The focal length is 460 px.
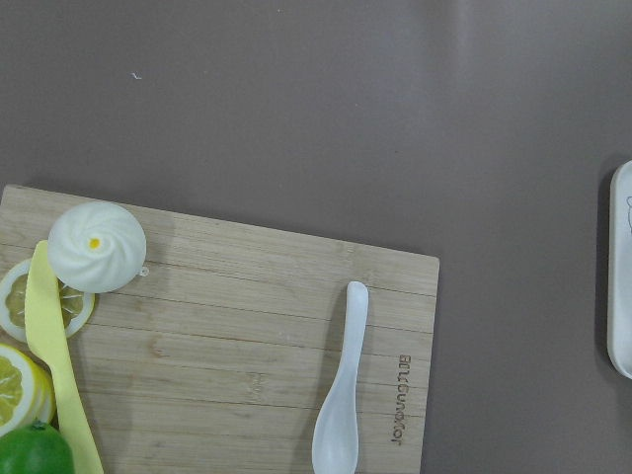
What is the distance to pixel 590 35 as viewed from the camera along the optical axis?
481 mm

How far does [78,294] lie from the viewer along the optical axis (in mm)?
310

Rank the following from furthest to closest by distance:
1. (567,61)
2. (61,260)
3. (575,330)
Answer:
(567,61)
(575,330)
(61,260)

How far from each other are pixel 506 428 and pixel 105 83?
43.7cm

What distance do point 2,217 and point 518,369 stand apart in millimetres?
429

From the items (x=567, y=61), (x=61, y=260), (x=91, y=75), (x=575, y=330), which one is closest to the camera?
(x=61, y=260)

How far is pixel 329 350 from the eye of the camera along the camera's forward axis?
359mm

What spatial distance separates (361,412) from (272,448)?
0.074 meters

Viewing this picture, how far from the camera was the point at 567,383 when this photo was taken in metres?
0.428

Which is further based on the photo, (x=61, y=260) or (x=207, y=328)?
(x=207, y=328)

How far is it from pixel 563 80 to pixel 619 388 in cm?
31.0

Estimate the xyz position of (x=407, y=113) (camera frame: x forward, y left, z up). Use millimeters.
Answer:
(412, -81, 114)

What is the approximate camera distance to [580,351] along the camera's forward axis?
1.431 ft

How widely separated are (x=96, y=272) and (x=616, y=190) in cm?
46.9

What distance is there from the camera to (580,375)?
1.422 feet

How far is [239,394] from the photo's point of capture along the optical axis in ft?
1.107

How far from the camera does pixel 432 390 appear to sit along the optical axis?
1.281 feet

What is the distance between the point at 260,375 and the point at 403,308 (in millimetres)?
127

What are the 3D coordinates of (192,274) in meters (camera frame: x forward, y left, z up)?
(0.336, 0.091, -0.025)

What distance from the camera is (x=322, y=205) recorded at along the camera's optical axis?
1.252 feet

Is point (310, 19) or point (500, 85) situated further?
point (500, 85)

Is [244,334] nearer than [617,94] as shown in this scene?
Yes

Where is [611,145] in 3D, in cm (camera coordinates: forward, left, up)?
(47.3, -30.5, 9.7)
